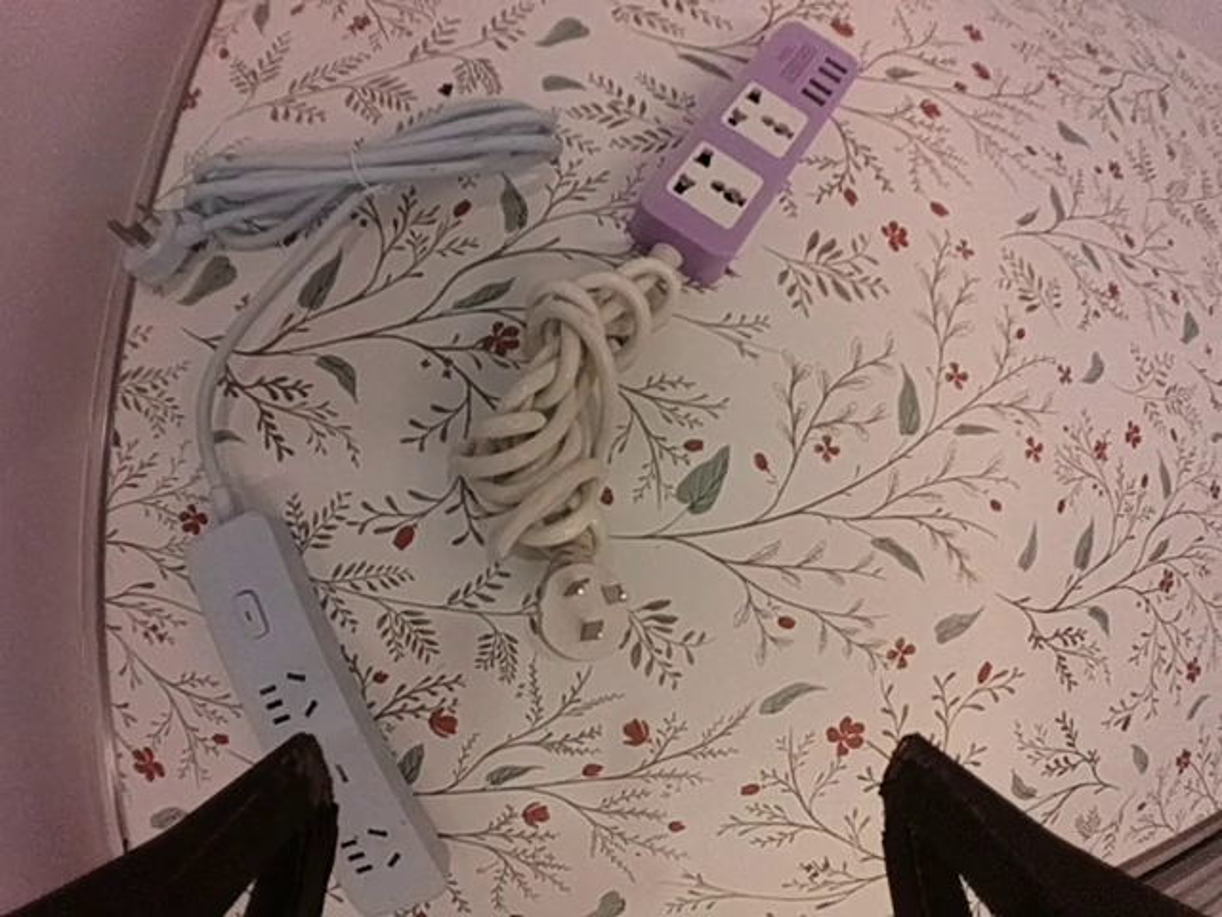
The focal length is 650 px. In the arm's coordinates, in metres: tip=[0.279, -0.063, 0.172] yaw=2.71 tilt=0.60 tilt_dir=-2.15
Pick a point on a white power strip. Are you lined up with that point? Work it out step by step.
White power strip: at (294, 686)
Spot straight below the gripper: (566, 640)
Offset right in the image ≈ -0.108 m
Offset up in the image ≈ -0.020 m
Image right, in the arm's axes = (cos(yaw), sin(yaw)) = (cos(2.71), sin(2.71)) = (-0.908, 0.418)
Image up, in the arm's axes = (-sin(yaw), cos(yaw)) = (-0.418, -0.908)
Move = offset right × image right + offset up × image up = -0.108 × (-0.908, 0.418) + (-0.020) × (-0.418, -0.908) = (0.106, -0.027) m
Goal = tip + move = (0.279, -0.063) + (0.106, -0.027) = (0.385, -0.090) m
Distance to move = √(0.106² + (-0.027)²) = 0.109 m
Lined up (within 0.02 m)? 0.109 ≥ 0.02, so no
